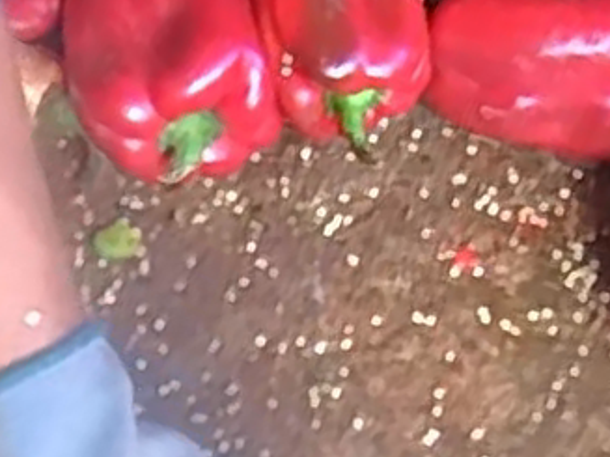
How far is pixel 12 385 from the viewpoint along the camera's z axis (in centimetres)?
33.7

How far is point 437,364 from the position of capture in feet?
1.557

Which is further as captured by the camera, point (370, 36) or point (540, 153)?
point (540, 153)

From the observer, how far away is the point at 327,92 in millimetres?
466

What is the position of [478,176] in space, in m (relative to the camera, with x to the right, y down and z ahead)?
(0.070, -0.021, 0.499)

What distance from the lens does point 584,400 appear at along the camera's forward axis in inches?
18.40

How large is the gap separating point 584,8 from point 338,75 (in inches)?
3.71

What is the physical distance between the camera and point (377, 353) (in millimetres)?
477

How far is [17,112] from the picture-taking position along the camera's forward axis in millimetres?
326

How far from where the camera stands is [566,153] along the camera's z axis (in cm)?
49.8

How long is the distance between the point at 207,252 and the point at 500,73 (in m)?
0.135

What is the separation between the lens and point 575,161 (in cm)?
49.9

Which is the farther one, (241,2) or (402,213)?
(402,213)

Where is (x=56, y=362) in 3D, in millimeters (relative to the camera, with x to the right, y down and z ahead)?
(-69, 37, 340)

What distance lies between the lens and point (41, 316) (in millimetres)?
333

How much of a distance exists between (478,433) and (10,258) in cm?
20.8

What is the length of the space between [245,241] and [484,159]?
0.103 meters

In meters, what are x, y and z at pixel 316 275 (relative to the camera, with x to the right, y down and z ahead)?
(0.004, 0.019, 0.490)

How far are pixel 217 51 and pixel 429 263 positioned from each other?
12.3cm

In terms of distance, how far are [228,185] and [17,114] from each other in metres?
0.179
